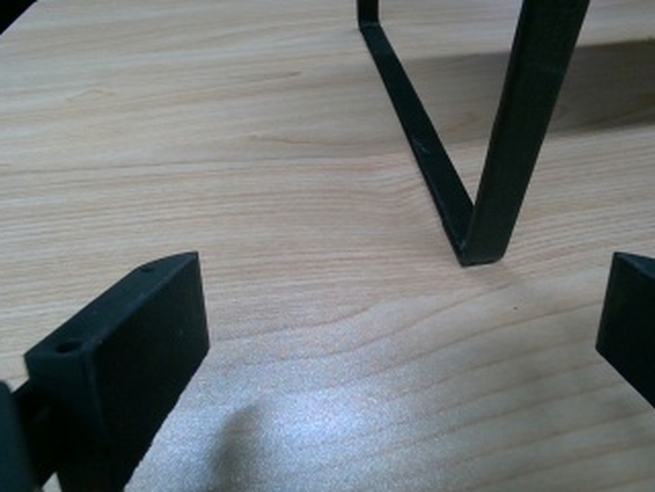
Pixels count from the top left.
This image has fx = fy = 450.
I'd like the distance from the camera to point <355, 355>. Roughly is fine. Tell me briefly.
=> That's 154 millimetres.
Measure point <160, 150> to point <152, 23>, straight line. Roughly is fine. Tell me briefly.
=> Estimated: 211 millimetres.
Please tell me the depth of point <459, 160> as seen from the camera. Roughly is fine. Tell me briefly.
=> Approximately 229 millimetres.
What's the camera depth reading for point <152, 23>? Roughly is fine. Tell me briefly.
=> It's about 398 millimetres away.
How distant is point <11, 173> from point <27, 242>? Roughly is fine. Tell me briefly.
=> About 65 millimetres apart.
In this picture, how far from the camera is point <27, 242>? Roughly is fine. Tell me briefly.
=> Roughly 207 millimetres.
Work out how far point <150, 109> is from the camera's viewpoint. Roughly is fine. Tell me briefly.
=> The depth is 289 millimetres.
